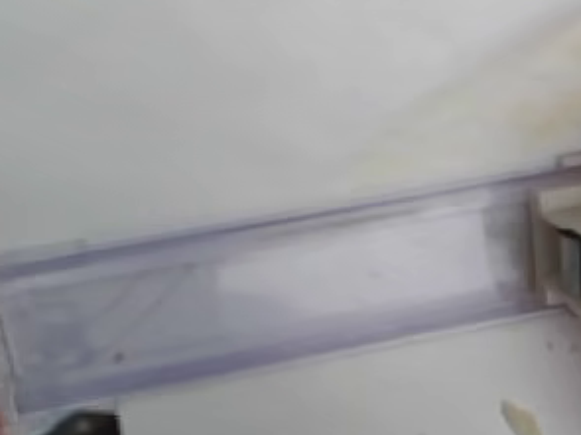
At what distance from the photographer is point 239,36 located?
199 millimetres

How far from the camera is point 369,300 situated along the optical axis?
0.216 metres

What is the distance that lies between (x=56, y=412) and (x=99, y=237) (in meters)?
0.041

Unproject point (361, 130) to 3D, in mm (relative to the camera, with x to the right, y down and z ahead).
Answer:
(15, -19, 207)

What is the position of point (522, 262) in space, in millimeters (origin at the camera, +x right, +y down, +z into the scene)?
(53, 10, 218)

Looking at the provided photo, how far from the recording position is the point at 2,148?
7.85 inches

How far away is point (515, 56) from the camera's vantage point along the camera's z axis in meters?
0.207

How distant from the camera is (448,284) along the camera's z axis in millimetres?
217

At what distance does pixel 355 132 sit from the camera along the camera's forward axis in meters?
0.207

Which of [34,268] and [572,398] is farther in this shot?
[572,398]

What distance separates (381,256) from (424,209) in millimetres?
14

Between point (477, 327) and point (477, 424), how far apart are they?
25 mm

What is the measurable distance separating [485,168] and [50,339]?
0.101 meters

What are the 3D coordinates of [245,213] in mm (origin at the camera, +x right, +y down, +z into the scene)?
(-10, -1, 208)

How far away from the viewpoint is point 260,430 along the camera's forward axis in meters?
0.221

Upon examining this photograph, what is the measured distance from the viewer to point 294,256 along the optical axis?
21.2 centimetres

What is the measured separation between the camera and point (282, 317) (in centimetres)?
21.5

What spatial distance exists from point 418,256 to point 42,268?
0.266 feet

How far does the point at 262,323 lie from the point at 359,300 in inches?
0.88

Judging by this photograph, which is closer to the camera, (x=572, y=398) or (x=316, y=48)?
(x=316, y=48)
